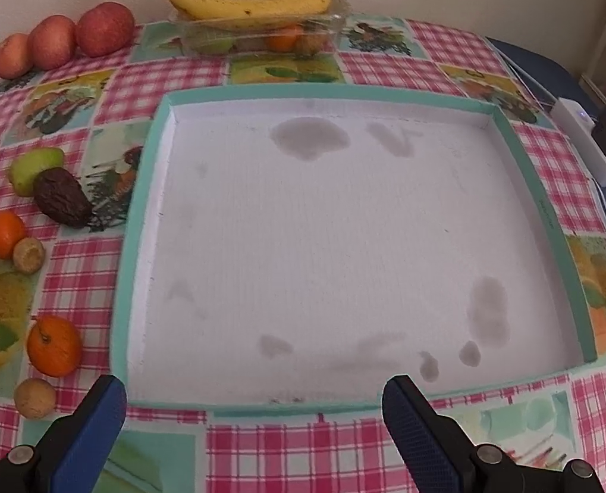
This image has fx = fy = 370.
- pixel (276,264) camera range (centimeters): 22
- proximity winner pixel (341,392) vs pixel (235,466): pixel (235,466)
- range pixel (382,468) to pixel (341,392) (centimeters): 5
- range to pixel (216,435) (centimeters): 17
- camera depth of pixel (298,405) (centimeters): 18
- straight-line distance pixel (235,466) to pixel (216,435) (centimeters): 2
